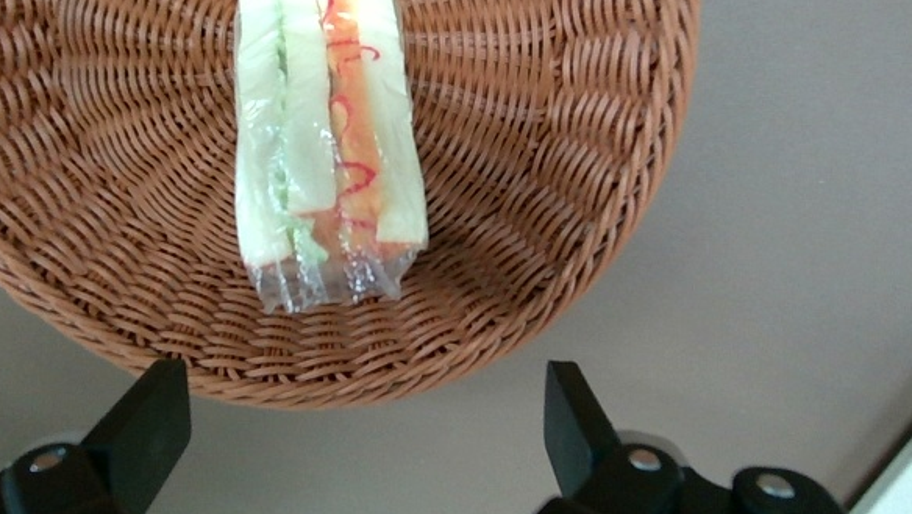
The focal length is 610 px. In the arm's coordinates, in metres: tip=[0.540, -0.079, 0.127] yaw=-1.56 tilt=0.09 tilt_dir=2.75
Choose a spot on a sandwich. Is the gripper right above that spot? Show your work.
Sandwich: at (322, 99)
Going straight down, the gripper lands at: (397, 227)
Gap right in the picture: about -0.014 m
Gap up in the picture: about 0.071 m
Picture right, in the arm's axes = (cos(yaw), sin(yaw)) = (cos(-1.56), sin(-1.56)) = (0.011, -1.000)
Picture up, in the arm's axes = (-sin(yaw), cos(yaw)) = (1.000, 0.011)
Move = gap right * picture right + gap up * picture up = -0.014 * (0.011, -1.000) + 0.071 * (1.000, 0.011) = (0.071, 0.015) m
Goal = tip + move = (0.540, -0.079) + (0.071, 0.015) = (0.611, -0.064) m
Distance to move = sqrt(0.071^2 + 0.015^2) = 0.073 m
Lined up (within 0.02 m)? 0.073 >= 0.02, so no
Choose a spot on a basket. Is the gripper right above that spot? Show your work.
Basket: at (569, 28)
Going straight down, the gripper lands at: (397, 227)
Gap right in the picture: about 0.073 m
Gap up in the picture: about 0.089 m
Picture right, in the arm's axes = (cos(yaw), sin(yaw)) = (cos(-1.56), sin(-1.56)) = (0.011, -1.000)
Picture up, in the arm's axes = (-sin(yaw), cos(yaw)) = (1.000, 0.011)
Move = gap right * picture right + gap up * picture up = 0.073 * (0.011, -1.000) + 0.089 * (1.000, 0.011) = (0.090, -0.072) m
Goal = tip + move = (0.540, -0.079) + (0.090, -0.072) = (0.630, -0.151) m
Distance to move = sqrt(0.090^2 + (-0.072)^2) = 0.115 m
Lined up (within 0.02 m)? 0.115 >= 0.02, so no
